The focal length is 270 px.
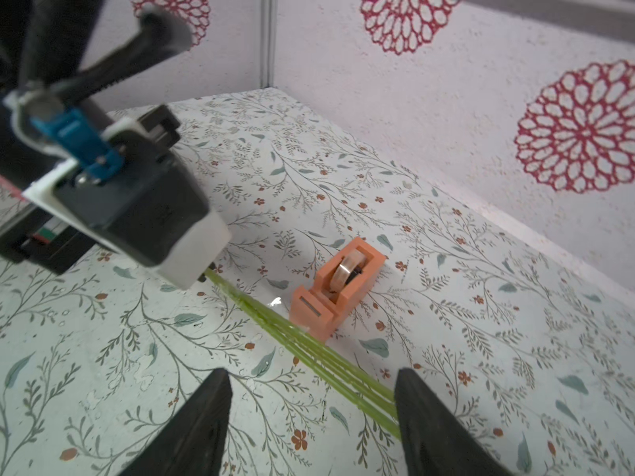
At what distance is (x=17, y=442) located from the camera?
20.2cm

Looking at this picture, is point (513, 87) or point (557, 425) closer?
point (557, 425)

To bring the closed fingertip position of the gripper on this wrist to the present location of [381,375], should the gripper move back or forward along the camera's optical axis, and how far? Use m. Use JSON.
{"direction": "forward", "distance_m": 0.184}

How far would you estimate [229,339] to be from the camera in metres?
0.279

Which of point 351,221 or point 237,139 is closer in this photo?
point 351,221

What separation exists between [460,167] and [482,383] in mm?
388

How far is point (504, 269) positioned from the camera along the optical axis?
0.416m

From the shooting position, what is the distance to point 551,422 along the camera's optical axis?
10.93 inches

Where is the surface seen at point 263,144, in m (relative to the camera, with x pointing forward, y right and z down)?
(0.553, -0.113, -0.182)

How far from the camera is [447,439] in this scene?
65 mm

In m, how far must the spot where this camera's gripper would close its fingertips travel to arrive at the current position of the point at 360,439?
0.190

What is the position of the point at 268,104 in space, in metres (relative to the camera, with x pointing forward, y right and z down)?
(0.698, -0.131, -0.331)

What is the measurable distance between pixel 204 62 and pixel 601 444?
94.8 cm

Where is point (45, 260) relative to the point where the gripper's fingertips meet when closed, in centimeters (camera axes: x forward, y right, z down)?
(2.9, -13.0, -3.9)

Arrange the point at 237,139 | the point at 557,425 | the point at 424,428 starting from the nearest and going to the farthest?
the point at 424,428, the point at 557,425, the point at 237,139

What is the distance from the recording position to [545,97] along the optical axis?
410 millimetres

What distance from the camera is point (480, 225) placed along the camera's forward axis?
1.584 feet

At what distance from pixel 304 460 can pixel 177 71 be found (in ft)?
2.584

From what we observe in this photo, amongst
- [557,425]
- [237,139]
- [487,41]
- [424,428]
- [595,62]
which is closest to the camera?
[424,428]

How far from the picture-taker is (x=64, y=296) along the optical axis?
0.279 m

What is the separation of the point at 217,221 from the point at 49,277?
321 mm

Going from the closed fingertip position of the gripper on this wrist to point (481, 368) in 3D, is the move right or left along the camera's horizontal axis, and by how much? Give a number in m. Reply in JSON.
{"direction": "right", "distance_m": 0.186}

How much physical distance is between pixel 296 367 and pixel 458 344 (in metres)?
0.196

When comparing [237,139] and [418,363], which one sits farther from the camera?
[237,139]

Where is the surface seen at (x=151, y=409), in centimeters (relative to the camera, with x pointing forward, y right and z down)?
(22.9, -14.4, 13.7)

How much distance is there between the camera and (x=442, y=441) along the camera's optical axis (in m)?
0.065

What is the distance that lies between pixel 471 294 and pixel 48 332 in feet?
1.603
